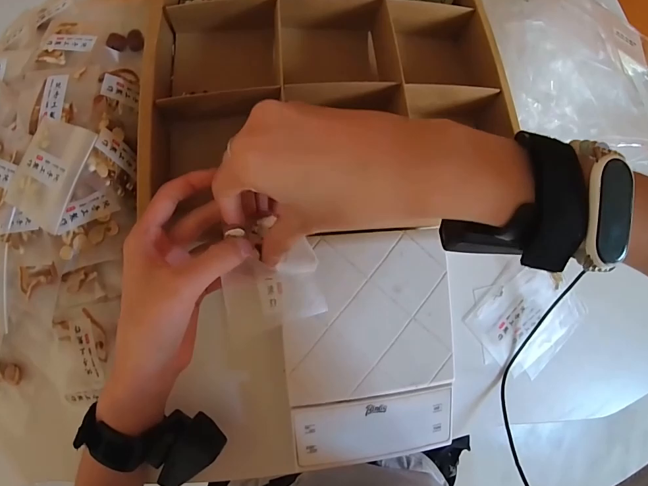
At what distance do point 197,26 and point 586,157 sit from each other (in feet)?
1.068

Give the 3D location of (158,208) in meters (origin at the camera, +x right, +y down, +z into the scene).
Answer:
(-0.101, -0.021, 0.231)

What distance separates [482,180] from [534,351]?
10.30 inches

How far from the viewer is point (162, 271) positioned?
0.204 metres

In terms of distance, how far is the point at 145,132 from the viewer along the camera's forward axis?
257 millimetres

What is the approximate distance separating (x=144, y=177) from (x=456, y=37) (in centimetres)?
30.9

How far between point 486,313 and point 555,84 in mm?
237

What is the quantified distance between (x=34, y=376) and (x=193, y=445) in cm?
16.3

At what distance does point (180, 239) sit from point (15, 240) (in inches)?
5.33

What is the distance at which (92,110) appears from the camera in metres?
0.254

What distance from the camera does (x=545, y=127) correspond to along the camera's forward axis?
0.353 metres

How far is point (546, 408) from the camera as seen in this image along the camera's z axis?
338mm

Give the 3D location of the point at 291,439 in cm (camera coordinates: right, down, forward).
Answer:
(-2.3, 14.9, 28.1)

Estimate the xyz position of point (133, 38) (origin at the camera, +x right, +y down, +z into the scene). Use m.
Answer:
(-0.171, -0.188, 0.305)

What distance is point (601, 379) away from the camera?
351mm

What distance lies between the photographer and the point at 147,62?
26.2 cm

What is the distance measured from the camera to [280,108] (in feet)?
0.558

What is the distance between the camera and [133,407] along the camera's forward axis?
20.0cm
